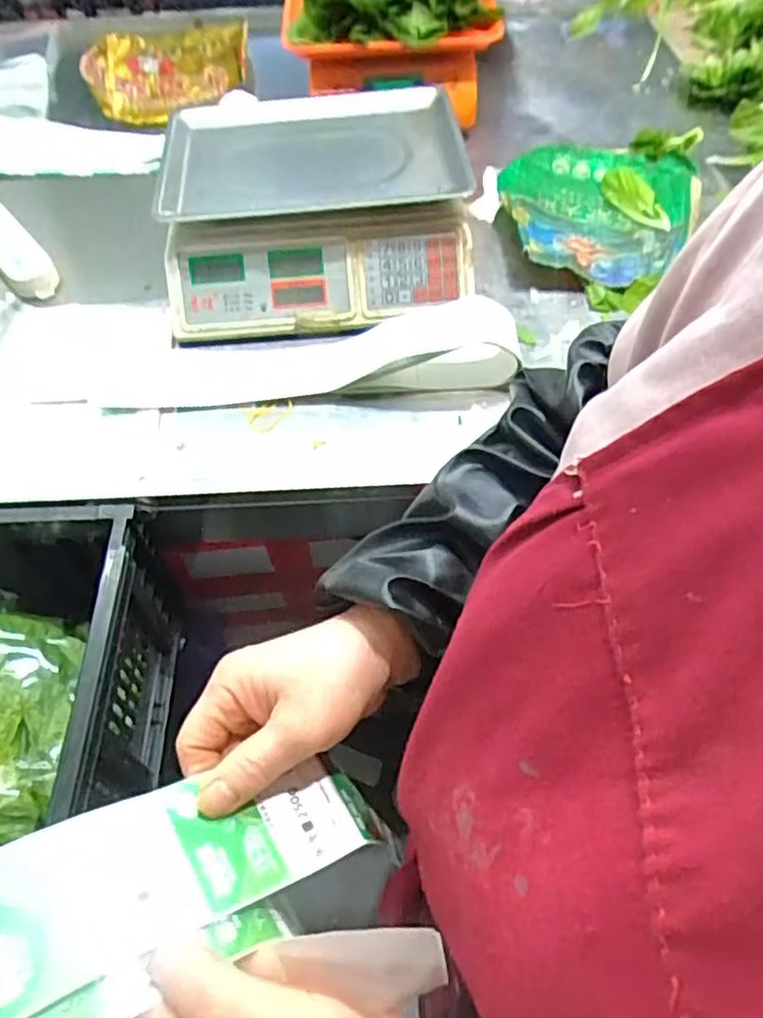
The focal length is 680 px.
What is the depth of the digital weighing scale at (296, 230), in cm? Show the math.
Endpoints: (154, 215), (467, 215)
Physical size ≈ 36.4 cm
Size in pixels = 467 − 154 = 313 px
Depth = focal length × physical size ÷ size in pixels = 680 × 36.4 ÷ 313 = 79.1 cm
